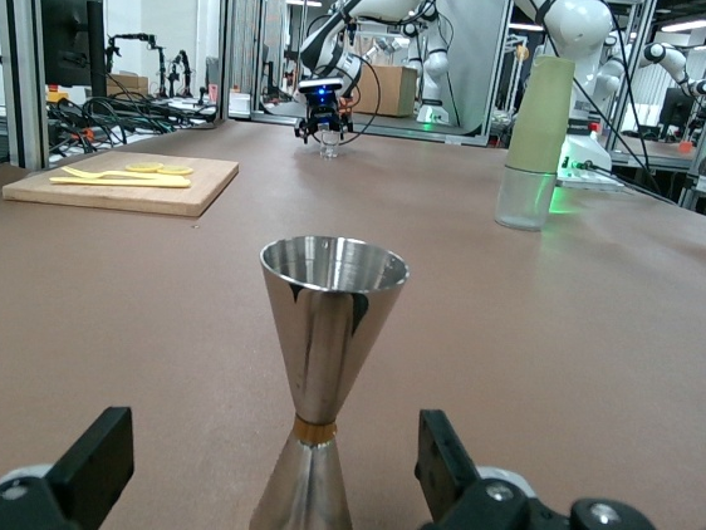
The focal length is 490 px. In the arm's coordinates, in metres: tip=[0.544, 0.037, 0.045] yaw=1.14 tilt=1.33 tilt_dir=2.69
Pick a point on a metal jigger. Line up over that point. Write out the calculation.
Metal jigger: at (347, 298)
Going straight down, the gripper lands at: (278, 417)
Gap right in the image ≈ 0.017 m
Gap up in the image ≈ -0.016 m (measured in the arm's xy plane; from this camera angle, the point appears above the landing spot)
Image right, in the arm's axes = (cos(yaw), sin(yaw)) = (cos(1.14), sin(1.14)) = (0.418, 0.909)
Image up, in the arm's axes = (-sin(yaw), cos(yaw)) = (-0.909, 0.418)
Move = gap right × image right + gap up × image up = 0.017 × (0.418, 0.909) + (-0.016) × (-0.909, 0.418) = (0.022, 0.009) m
Target = tip + move = (0.544, 0.037) + (0.022, 0.009) = (0.566, 0.046) m
Length of the move = √(0.022² + 0.009²) = 0.024 m
Lined up before moving (within 0.02 m)? 0.024 ≥ 0.02, so no
